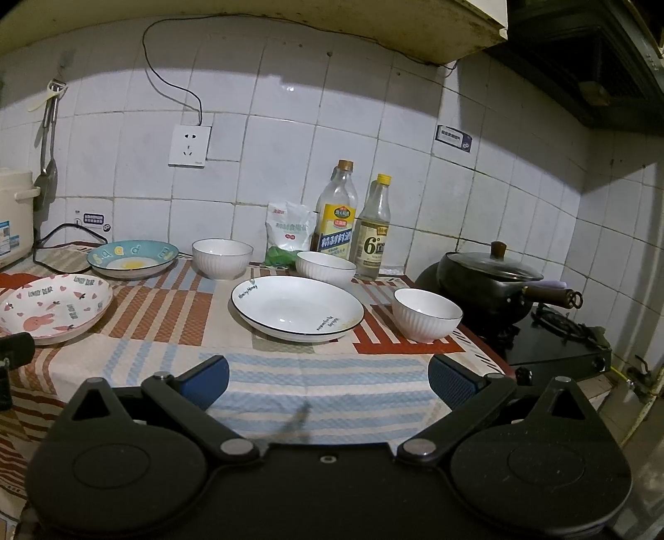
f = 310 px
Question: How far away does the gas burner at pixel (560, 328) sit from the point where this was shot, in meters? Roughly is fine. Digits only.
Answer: 0.76

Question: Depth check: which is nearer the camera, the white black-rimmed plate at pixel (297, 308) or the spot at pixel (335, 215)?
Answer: white black-rimmed plate at pixel (297, 308)

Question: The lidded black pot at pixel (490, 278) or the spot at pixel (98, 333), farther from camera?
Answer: lidded black pot at pixel (490, 278)

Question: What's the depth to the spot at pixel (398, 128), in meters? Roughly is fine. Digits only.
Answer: 0.66

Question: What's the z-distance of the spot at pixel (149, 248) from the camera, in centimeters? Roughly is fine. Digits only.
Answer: 60

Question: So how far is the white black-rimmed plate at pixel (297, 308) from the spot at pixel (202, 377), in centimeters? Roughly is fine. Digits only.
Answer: 39

